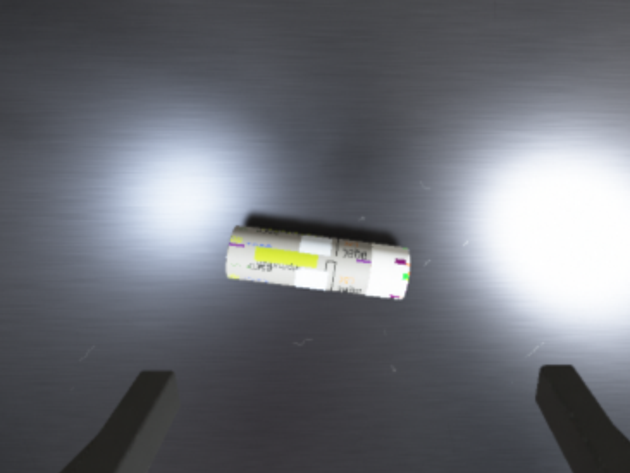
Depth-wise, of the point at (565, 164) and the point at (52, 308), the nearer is the point at (565, 164).
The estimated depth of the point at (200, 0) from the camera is 17.0 centimetres.
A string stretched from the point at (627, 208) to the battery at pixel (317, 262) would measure 13.4 centimetres.
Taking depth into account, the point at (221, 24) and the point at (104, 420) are 18.7 centimetres apart.
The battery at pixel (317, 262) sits 17.9 centimetres from the camera.
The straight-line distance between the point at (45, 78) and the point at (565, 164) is 20.4 centimetres.
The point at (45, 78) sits 18.3 centimetres from the camera.
